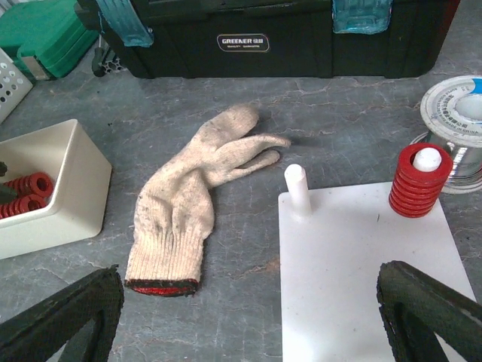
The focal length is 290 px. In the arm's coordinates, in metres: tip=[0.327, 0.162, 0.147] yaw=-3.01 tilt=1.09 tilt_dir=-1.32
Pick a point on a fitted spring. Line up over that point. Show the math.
Fitted spring: at (419, 182)
Where the gripper would land: (286, 332)
Gap right in the picture ≈ 0.092 m
Gap up in the picture ≈ 0.073 m
Picture right, in the arm's axes = (cos(yaw), sin(yaw)) = (cos(-3.01), sin(-3.01)) = (-0.991, -0.131)
Picture up, in the arm's axes = (-sin(yaw), cos(yaw)) = (0.131, -0.991)
Move = gap right × picture right + gap up × picture up = 0.092 × (-0.991, -0.131) + 0.073 × (0.131, -0.991) = (-0.082, -0.084) m
Target = tip + move = (0.327, 0.162) + (-0.082, -0.084) = (0.245, 0.078) m
Length of the move = √((-0.082)² + (-0.084)²) = 0.117 m
Already lined up (within 0.02 m)? 0.117 ≥ 0.02, so no
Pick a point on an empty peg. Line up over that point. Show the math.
Empty peg: at (297, 187)
Where the gripper would land: (286, 332)
Gap right in the picture ≈ 0.020 m
Gap up in the picture ≈ 0.081 m
Picture right, in the arm's axes = (cos(yaw), sin(yaw)) = (cos(-3.01), sin(-3.01)) = (-0.991, -0.131)
Picture up, in the arm's axes = (-sin(yaw), cos(yaw)) = (0.131, -0.991)
Move = gap right × picture right + gap up × picture up = 0.020 × (-0.991, -0.131) + 0.081 × (0.131, -0.991) = (-0.009, -0.083) m
Target = tip + move = (0.327, 0.162) + (-0.009, -0.083) = (0.318, 0.079) m
Length of the move = √((-0.009)² + (-0.083)²) = 0.083 m
Already lined up (within 0.02 m)? 0.083 ≥ 0.02, so no
